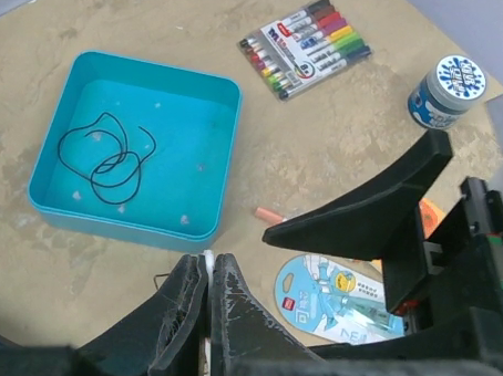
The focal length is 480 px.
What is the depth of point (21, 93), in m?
0.543
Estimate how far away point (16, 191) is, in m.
0.501
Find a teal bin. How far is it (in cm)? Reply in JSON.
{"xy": [130, 96], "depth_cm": 55.5}
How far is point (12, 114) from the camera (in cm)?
53.3
